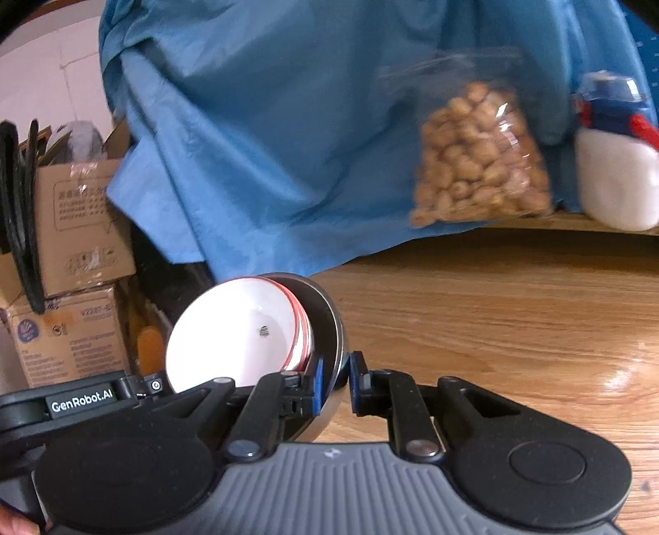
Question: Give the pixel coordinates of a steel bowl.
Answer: (330,325)

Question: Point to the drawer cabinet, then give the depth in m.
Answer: not in the image

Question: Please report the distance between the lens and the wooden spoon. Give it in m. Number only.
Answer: not in the image

